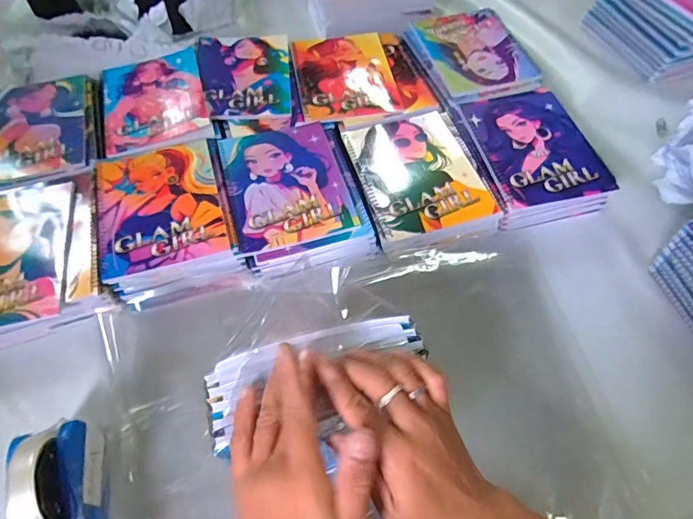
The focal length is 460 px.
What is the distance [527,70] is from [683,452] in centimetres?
55.0

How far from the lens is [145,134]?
2.131 ft

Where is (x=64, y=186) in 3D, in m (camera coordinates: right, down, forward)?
(-0.363, -0.095, 0.600)

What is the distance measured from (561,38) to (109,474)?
953mm

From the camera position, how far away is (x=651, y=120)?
2.409 feet

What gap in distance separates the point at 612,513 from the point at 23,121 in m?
0.879

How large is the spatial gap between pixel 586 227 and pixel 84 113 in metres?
0.735

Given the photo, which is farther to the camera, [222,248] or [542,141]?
[542,141]

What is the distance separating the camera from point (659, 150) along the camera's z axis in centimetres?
68.2

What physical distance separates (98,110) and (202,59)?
0.575 ft

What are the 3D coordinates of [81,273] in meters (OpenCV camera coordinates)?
(-0.311, 0.016, 0.545)

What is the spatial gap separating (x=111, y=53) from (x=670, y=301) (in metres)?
0.867

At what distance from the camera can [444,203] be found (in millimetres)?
583

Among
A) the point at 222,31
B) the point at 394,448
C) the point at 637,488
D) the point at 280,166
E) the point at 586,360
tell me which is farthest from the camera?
the point at 222,31

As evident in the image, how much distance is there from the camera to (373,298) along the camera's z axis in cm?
59.6

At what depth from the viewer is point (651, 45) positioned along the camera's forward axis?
75.7 centimetres

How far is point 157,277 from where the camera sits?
54.4 centimetres

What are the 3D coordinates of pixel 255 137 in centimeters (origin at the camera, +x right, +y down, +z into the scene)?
(-12.9, -17.2, 65.5)

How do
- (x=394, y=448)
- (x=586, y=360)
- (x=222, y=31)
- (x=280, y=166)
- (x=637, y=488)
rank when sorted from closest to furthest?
(x=394, y=448), (x=637, y=488), (x=586, y=360), (x=280, y=166), (x=222, y=31)

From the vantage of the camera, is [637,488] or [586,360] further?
[586,360]

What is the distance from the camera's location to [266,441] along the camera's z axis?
0.290m

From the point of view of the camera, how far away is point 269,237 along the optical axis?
0.557 metres
